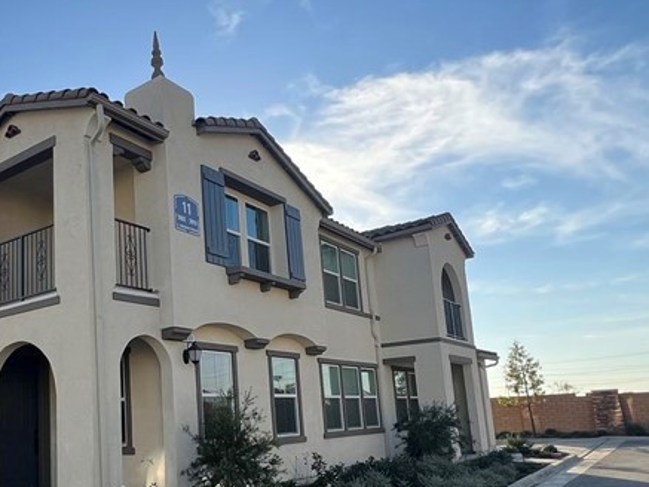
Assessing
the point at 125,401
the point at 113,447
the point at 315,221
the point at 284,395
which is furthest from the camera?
the point at 315,221

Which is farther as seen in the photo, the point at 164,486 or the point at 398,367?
the point at 398,367

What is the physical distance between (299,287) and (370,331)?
6044 mm

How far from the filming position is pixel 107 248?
10.4 meters

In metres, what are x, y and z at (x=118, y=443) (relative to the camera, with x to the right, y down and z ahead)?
(-3.26, 3.17, 9.65)

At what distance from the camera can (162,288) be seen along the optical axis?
37.6 ft

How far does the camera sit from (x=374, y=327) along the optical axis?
70.1 feet

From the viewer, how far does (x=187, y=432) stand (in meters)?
11.2

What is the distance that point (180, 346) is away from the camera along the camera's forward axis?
11.5 metres

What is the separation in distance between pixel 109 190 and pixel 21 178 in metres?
2.99

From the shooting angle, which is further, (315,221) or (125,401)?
(315,221)

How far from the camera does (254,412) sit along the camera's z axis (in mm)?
13209

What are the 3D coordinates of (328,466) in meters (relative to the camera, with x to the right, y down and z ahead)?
(0.05, 5.43, 15.73)

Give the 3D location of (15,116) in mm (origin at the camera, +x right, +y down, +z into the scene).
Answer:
(-5698, -2386, 11405)

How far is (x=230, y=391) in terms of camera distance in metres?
12.7

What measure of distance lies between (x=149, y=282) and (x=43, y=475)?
512cm

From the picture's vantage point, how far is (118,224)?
11172 millimetres

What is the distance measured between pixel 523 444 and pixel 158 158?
21.6 m

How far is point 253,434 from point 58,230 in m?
5.27

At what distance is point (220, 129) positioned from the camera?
45.9 ft

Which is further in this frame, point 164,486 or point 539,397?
point 539,397

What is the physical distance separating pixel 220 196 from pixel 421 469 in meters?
8.24

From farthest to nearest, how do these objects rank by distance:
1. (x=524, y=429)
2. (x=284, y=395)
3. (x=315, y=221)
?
1. (x=524, y=429)
2. (x=315, y=221)
3. (x=284, y=395)
